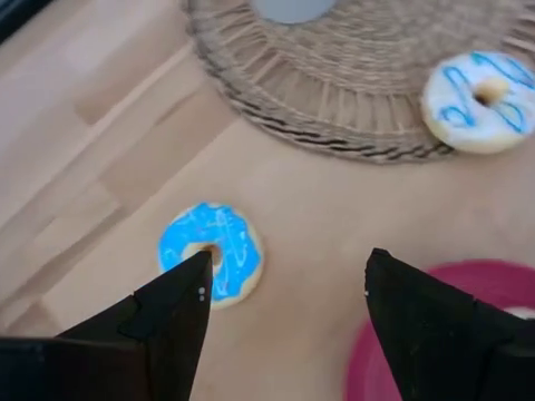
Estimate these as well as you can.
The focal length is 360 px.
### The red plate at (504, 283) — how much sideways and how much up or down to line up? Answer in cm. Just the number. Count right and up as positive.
[+17.8, -8.7]

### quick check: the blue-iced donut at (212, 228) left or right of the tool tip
left

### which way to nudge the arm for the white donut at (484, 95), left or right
right

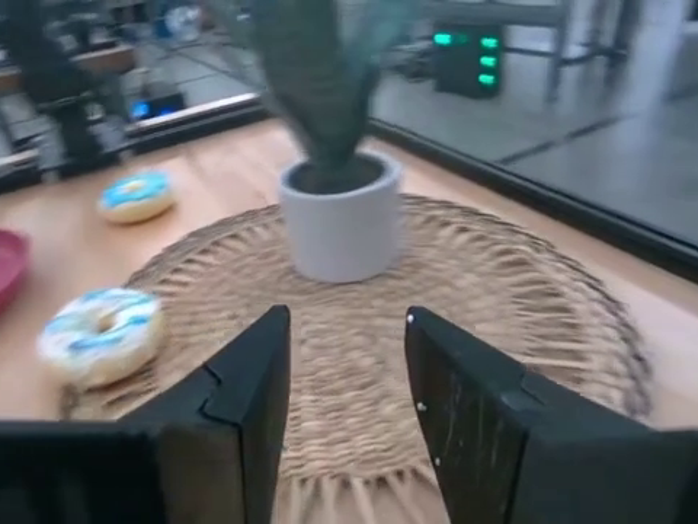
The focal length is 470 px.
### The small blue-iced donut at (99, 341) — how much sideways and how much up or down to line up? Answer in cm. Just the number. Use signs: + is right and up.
[-14.2, -10.2]

